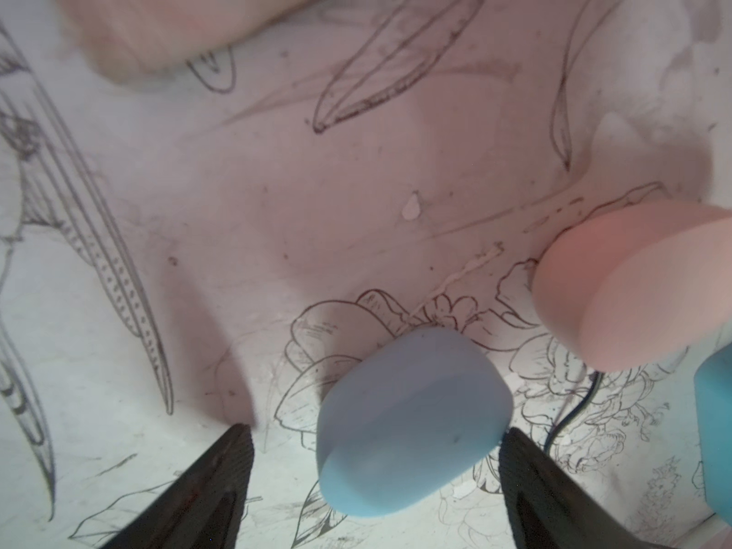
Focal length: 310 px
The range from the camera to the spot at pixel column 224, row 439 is 8.8 cm.
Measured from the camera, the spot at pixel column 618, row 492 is 17.2 cm away.
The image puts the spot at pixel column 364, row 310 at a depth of 9.3 cm.
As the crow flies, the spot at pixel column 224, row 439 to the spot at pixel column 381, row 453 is 4.3 cm.
